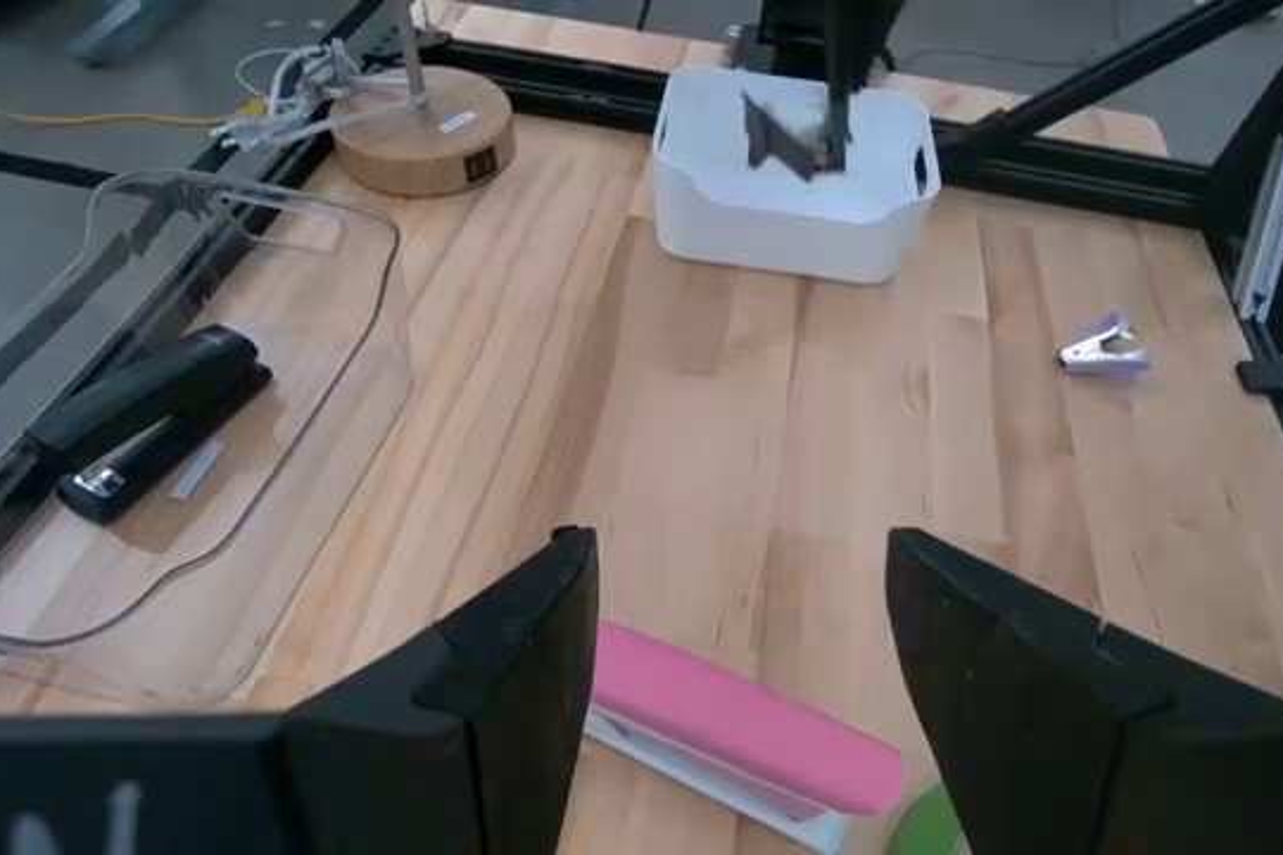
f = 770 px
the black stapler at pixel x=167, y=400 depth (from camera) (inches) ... 16.0
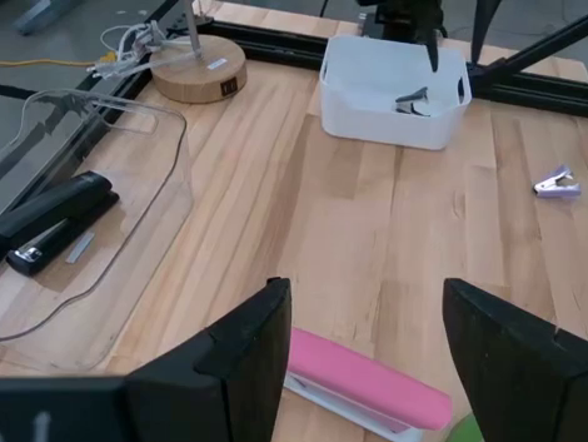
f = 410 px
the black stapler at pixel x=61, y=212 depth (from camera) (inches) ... 15.9
